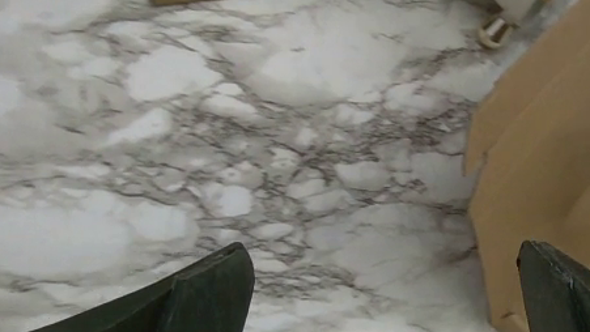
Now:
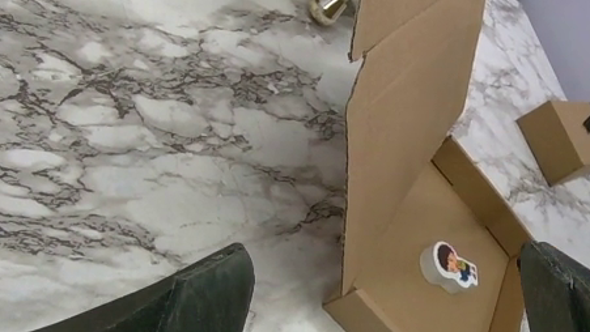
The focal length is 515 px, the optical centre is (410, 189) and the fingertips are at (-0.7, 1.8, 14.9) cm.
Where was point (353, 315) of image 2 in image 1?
[513, 331]
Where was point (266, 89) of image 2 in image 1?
[438, 130]
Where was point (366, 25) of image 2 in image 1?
[486, 129]
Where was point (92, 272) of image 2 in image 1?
[315, 307]
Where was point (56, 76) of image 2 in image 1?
[284, 163]
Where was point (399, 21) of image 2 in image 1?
[525, 103]
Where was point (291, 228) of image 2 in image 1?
[461, 255]
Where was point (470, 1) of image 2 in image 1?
out of view
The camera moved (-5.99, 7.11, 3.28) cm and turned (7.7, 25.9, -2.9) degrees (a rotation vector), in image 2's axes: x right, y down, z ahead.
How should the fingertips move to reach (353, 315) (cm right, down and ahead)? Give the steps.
Same point in image 1: (513, 331)
Lens distortion: small
With the camera's turn undone = (513, 331) rotated by (-7.7, -25.9, 2.9) degrees = (265, 412)
Shift in y = 412 − 315 = 97 px
Pixels from centre = 412 − 189 = 223 px
Depth = (focal length × move down − pixels from centre × move ahead) / shift = (515 × 7.11 − 223 × 3.28) / 97 = (3661.65 − 731.44) / 97 = 2930.21 / 97 = 30.2 cm
Right of the camera = (x − centre x) × depth / focal length = (353 − 410) × 30.2 / 515 = -3.3 cm
Down from the camera = (y − centre y) × depth / focal length = (315 − 189) × 30.2 / 515 = 7.4 cm
Offset = (right, down, depth) − fingertips = (-3.3, 7.4, 30.2) − (-0.7, 1.8, 14.9) = (-2.6, 5.6, 15.3) cm
Would the fingertips close on that exact spot? no
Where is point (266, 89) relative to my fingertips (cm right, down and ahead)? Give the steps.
Same point in image 1: (438, 130)
Lens distortion: small
With the camera's turn undone = (438, 130) rotated by (-7.7, -25.9, 2.9) degrees = (195, 194)
Shift in y = 194 − 89 = 105 px
Pixels from centre = 194 − 189 = 5 px
Depth = (focal length × move down − pixels from centre × move ahead) / shift = (515 × 7.11 − 5 × 3.28) / 105 = (3661.65 − 16.4) / 105 = 3645.25 / 105 = 34.7 cm
Right of the camera = (x − centre x) × depth / focal length = (266 − 410) × 34.7 / 515 = -9.7 cm
Down from the camera = (y − centre y) × depth / focal length = (89 − 189) × 34.7 / 515 = -6.7 cm
Offset = (right, down, depth) − fingertips = (-9.7, -6.7, 34.7) − (-0.7, 1.8, 14.9) = (-9.0, -8.5, 19.8) cm
Would the fingertips close on that exact spot? no
